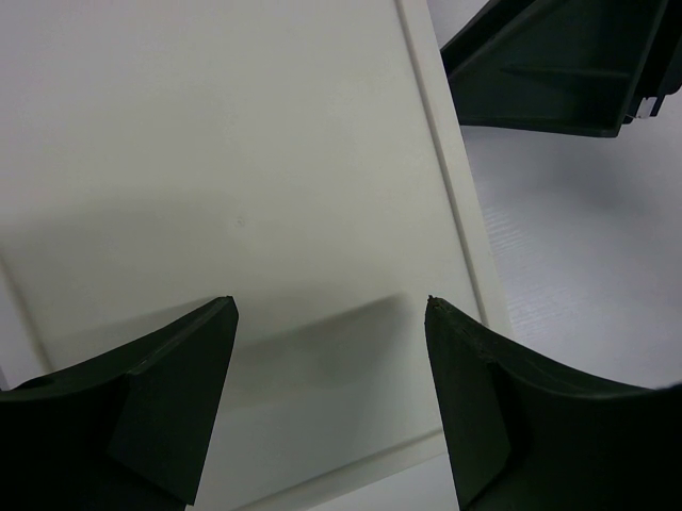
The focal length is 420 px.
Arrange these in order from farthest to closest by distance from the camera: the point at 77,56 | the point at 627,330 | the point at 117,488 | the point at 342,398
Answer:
the point at 627,330 → the point at 342,398 → the point at 77,56 → the point at 117,488

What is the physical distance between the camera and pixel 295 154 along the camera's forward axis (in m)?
0.148

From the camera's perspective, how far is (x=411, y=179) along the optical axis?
156 mm

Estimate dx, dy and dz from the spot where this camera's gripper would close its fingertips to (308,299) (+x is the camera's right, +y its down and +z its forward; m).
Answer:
(-0.007, -0.002, 0.005)

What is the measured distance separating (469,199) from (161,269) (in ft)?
0.377

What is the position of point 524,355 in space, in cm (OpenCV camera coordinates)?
(3.9, 2.2, 9.1)

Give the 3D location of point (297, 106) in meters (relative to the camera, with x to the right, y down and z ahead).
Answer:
(-0.017, -0.052, 0.146)

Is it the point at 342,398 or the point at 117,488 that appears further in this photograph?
the point at 342,398

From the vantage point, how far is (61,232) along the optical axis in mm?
136

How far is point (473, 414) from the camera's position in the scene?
0.096 m

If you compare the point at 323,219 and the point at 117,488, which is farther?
the point at 323,219

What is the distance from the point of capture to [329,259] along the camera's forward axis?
154 millimetres

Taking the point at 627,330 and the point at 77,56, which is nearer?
the point at 77,56

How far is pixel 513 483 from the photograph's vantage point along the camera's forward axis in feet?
0.244

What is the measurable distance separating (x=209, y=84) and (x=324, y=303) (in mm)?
86

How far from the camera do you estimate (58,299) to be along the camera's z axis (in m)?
0.138

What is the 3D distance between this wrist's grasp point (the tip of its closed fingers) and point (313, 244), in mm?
23

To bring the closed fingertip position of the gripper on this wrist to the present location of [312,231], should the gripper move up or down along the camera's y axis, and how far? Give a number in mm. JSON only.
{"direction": "up", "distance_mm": 27}

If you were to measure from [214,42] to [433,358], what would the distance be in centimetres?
12.9

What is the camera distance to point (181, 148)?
141 mm

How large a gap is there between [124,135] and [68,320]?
2.56 inches

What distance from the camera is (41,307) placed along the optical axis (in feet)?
0.452

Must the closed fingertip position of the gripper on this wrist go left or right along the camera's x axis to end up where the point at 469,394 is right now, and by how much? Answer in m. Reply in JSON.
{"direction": "right", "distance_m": 0.036}

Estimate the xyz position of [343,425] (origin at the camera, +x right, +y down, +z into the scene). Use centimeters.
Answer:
(-0.1, 6.6, 16.1)

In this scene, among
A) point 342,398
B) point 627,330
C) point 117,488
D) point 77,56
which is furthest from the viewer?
point 627,330

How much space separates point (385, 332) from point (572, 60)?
5.26 inches

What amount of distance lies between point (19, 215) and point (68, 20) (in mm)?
64
